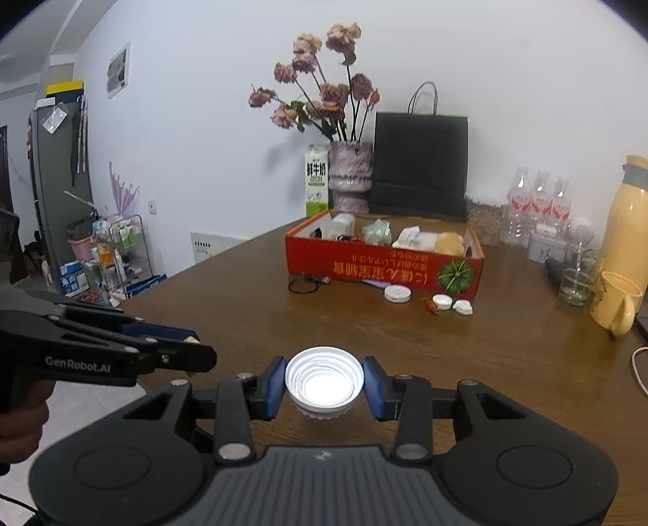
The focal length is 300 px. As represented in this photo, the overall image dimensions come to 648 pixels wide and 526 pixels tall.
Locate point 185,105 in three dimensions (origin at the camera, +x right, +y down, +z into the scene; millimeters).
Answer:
(-667, -893, 1126)

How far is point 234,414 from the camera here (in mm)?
72

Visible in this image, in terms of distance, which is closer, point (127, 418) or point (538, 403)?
point (127, 418)

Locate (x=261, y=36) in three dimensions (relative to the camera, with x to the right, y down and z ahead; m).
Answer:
(-0.242, -0.973, 0.821)

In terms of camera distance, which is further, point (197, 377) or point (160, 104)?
point (160, 104)

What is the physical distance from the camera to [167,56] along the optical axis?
3.436ft

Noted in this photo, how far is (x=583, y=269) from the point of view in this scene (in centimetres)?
40.4

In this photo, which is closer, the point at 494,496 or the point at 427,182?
the point at 494,496

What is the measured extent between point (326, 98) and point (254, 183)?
1.851 ft

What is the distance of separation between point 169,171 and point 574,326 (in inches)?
67.93

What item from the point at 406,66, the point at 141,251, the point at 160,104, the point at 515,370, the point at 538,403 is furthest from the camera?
the point at 141,251

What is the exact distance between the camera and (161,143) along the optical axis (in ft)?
4.277

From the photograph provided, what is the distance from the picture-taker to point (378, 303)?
1.444 feet

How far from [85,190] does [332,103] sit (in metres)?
2.633

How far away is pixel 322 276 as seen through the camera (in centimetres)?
51.6

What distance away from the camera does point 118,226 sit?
4.860 ft

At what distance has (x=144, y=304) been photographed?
0.452 metres

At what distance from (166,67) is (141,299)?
1.424 meters

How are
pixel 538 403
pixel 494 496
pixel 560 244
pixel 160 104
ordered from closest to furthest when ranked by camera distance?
pixel 494 496 → pixel 538 403 → pixel 560 244 → pixel 160 104

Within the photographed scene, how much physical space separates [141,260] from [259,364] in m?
1.916

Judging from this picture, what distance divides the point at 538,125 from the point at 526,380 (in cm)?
70.6

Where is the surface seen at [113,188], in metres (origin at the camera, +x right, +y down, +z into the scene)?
(-1.585, -0.778, 1.755)

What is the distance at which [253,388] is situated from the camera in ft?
0.331
